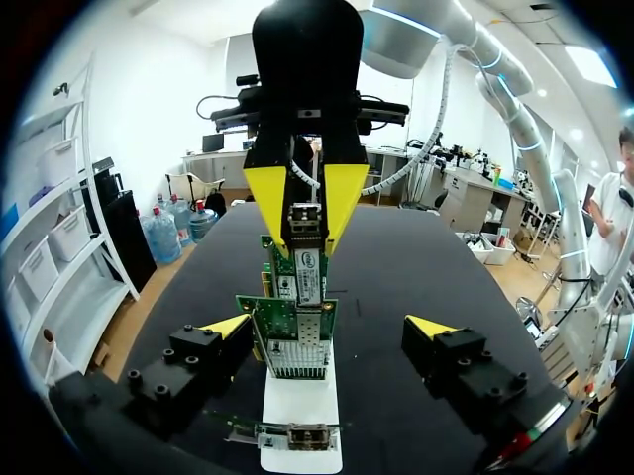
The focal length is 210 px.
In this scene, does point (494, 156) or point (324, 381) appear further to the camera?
point (494, 156)

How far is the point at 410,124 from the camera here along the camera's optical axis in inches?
95.30

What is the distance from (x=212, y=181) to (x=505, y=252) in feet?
13.36

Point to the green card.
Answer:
[298, 298]

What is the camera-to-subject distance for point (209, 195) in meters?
1.81

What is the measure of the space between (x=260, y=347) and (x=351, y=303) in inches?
7.56

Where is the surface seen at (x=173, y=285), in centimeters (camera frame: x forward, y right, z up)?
(30.5, -28.4, -8.1)

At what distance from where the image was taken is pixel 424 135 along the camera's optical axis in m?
2.46

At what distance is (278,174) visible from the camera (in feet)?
0.41

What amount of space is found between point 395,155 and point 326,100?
243.0 cm

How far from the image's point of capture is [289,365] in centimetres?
16.5

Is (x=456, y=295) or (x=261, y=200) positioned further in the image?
(x=456, y=295)

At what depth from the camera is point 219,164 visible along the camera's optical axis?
2765 mm

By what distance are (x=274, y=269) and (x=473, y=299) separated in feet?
1.20

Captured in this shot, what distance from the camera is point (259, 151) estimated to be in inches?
4.99

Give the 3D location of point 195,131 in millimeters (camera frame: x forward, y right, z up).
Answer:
(2189, -1840, 1557)

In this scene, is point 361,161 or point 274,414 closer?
point 361,161

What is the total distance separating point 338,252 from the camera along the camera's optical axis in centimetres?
43.1
